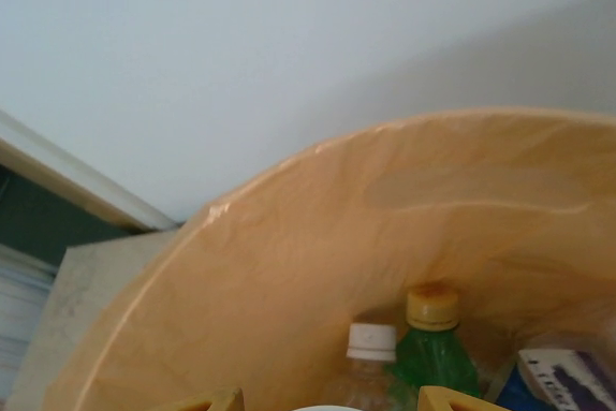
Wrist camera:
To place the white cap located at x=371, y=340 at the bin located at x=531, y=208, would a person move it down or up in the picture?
up

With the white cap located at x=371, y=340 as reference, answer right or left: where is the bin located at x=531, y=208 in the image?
right

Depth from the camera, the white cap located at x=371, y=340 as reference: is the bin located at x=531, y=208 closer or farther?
closer

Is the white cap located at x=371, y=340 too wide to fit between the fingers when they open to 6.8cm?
No

